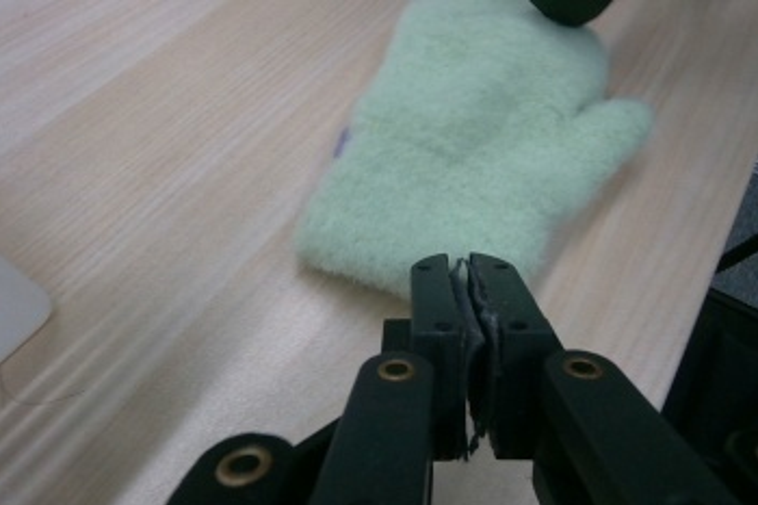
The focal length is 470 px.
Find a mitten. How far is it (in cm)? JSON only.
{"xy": [484, 120], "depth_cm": 12.5}
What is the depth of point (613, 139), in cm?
14.0
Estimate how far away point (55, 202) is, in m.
0.129
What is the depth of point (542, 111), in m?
0.135
